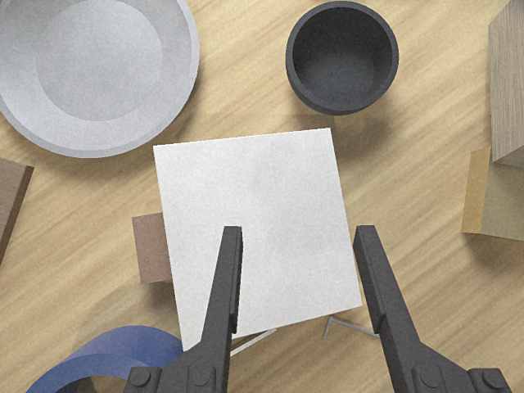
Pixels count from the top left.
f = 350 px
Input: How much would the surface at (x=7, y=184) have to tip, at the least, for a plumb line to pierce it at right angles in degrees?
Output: 0
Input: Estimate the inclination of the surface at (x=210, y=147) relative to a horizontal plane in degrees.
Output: 14
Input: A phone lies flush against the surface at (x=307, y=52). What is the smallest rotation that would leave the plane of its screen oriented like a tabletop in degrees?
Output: 0
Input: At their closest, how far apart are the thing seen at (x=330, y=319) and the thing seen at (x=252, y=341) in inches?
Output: 1.1
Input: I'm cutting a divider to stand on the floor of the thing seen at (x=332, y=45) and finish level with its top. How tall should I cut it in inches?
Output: 0.9
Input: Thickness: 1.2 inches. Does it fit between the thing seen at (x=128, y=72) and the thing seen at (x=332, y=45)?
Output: yes
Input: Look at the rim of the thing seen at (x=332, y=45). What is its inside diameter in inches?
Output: 2.4
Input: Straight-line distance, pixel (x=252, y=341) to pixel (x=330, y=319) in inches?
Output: 2.0
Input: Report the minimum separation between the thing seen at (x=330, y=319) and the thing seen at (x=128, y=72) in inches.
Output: 6.3
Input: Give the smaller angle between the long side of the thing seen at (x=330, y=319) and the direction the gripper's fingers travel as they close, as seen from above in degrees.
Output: 20
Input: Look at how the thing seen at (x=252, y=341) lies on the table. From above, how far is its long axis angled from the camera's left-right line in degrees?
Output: 29
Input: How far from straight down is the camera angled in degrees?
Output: 4
